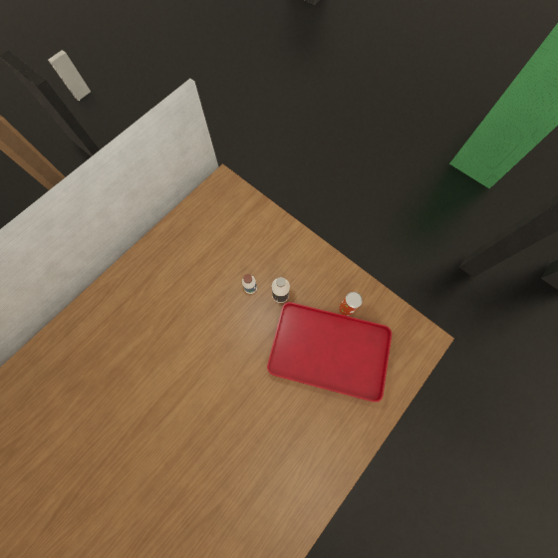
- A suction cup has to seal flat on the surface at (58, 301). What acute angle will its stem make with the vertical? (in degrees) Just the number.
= 90
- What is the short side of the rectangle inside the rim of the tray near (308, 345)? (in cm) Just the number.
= 24
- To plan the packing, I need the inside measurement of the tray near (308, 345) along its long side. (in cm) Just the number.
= 37
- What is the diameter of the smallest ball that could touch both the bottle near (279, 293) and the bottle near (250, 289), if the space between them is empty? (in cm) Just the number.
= 6
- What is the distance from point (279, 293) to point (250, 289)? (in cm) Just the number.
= 12
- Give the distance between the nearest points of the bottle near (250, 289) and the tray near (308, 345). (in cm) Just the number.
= 12
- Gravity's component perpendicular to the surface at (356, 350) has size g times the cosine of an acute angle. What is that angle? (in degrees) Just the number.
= 0
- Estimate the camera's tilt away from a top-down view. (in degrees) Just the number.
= 18
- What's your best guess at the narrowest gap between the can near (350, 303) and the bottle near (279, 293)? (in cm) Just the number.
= 18
